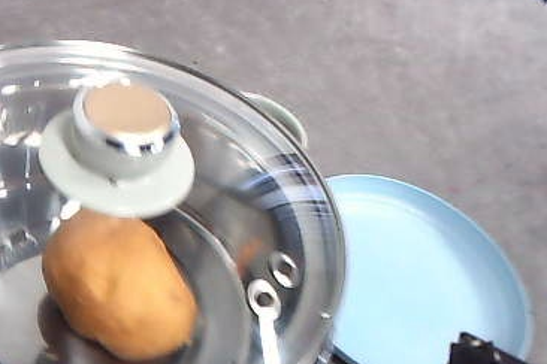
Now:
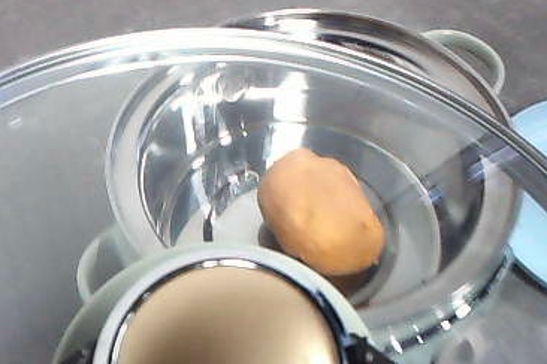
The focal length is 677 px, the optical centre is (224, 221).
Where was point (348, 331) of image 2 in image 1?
moved
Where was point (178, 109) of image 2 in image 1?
out of view
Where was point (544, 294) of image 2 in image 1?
out of view
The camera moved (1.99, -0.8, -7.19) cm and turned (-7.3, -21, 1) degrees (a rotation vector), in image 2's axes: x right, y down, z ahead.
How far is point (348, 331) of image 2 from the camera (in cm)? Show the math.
Same point in image 1: it moved, so can't triangulate
Depth: about 11.5 cm
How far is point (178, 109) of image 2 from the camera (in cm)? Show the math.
Same point in image 1: out of view, so can't triangulate
Depth: about 39.7 cm
